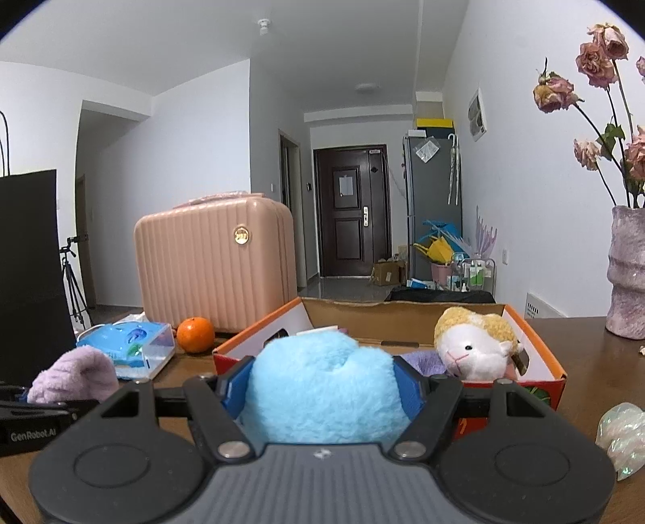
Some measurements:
From the camera's point of view, which is nearer: the spot at pixel 384,349 or the spot at pixel 445,229?
=> The spot at pixel 384,349 is closest.
Seen from the camera, which is farther off, the spot at pixel 508,394 or the spot at pixel 467,173?
=> The spot at pixel 467,173 sits farther back.
The spot at pixel 198,341 — depth?
=> I'd say 1.4 feet.
How far off is the spot at pixel 508,394 from the spot at pixel 384,349?
=> About 1.2 feet.
